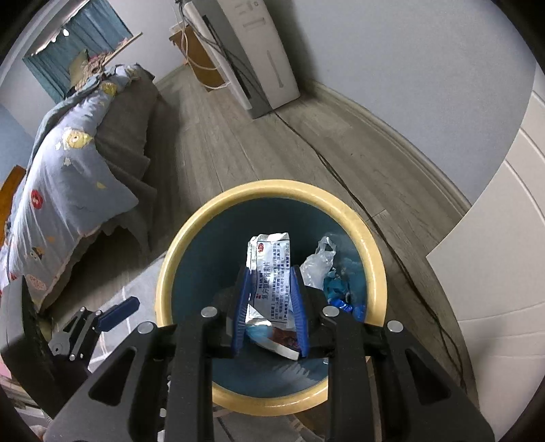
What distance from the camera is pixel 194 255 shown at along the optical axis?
0.272m

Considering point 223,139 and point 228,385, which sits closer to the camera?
point 228,385

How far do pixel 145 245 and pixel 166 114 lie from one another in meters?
1.126

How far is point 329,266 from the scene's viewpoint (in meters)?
0.274

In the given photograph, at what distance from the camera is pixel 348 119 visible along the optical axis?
0.611 m

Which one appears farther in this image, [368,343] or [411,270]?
[411,270]

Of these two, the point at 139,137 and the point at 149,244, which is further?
the point at 139,137

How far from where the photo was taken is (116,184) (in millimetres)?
470

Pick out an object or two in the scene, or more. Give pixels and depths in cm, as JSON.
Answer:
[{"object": "silver foil sachet", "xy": [271, 269], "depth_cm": 12.9}]

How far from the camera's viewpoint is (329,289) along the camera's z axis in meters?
0.278

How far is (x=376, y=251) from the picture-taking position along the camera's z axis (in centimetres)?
17.0

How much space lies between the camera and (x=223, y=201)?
260 mm

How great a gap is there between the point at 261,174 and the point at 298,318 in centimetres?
58.3

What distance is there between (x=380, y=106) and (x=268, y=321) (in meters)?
0.574

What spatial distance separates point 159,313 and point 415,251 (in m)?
0.487

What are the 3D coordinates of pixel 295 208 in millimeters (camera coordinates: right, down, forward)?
(31, -17, 254)

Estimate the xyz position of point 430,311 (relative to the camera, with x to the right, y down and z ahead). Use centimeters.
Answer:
(33.3, 18.6, 30.9)

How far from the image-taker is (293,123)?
2.287ft
